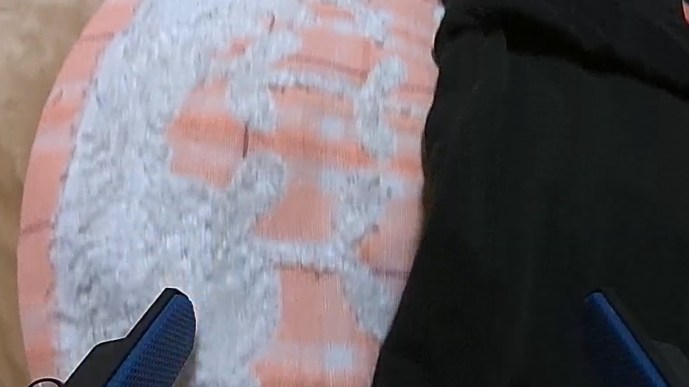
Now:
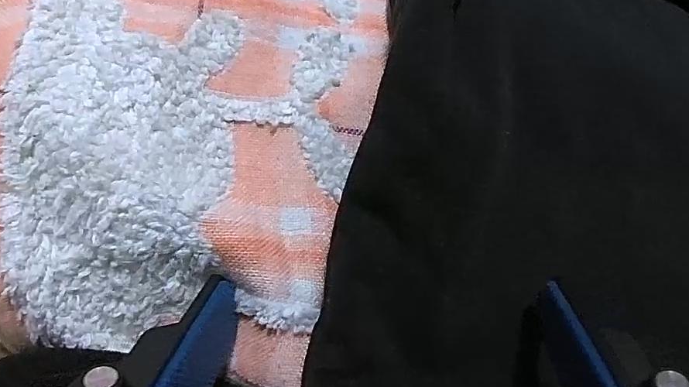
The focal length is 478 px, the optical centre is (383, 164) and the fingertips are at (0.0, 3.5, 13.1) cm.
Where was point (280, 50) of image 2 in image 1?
[322, 193]
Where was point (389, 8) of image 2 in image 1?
[424, 149]
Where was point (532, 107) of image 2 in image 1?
[554, 247]
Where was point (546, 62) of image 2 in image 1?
[569, 198]
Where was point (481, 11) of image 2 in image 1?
[509, 144]
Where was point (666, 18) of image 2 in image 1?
[681, 121]
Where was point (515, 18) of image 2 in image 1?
[540, 147]
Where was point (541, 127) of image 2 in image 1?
[562, 264]
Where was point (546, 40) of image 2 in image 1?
[569, 174]
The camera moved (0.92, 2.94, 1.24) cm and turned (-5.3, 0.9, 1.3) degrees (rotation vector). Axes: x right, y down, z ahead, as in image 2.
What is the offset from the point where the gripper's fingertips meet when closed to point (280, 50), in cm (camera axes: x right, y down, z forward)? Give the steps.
In image 1: (322, 193)
Lens distortion: small
Corrected for the turn = (322, 193) rotated by (5.3, -0.9, -1.3) degrees = (315, 150)
Shift in y = 150 - 50 = 100 px
Pixels from centre = 150 - 164 = -14 px
Depth = (focal length · move down - pixels from centre · move ahead) / shift = (478 · 2.94 - (-14) · 1.24) / 100 = (1405.32 - (-17.36)) / 100 = 1422.68 / 100 = 14.2 cm
Right of the camera = (x - centre x) · depth / focal length = (280 - 383) · 14.2 / 478 = -3.1 cm
Down from the camera = (y - centre y) · depth / focal length = (50 - 164) · 14.2 / 478 = -3.4 cm
Offset = (right, down, depth) - fingertips = (-3.1, -3.4, 14.2) - (0.0, 3.5, 13.1) = (-3.1, -6.9, 1.1) cm
Between the fingers? no
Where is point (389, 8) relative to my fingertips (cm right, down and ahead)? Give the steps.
In image 1: (424, 149)
Lens distortion: small
Corrected for the turn = (424, 149) rotated by (5.3, -0.9, -1.3) degrees = (416, 104)
Shift in y = 104 - 8 = 96 px
Pixels from centre = 104 - 164 = -60 px
Depth = (focal length · move down - pixels from centre · move ahead) / shift = (478 · 2.94 - (-60) · 1.24) / 96 = (1405.32 - (-74.4)) / 96 = 1479.72 / 96 = 15.4 cm
Right of the camera ≈ 0.2 cm
Down from the camera ≈ -5.2 cm
Offset = (right, down, depth) - fingertips = (0.2, -5.2, 15.4) - (0.0, 3.5, 13.1) = (0.2, -8.7, 2.3) cm
Between the fingers? no
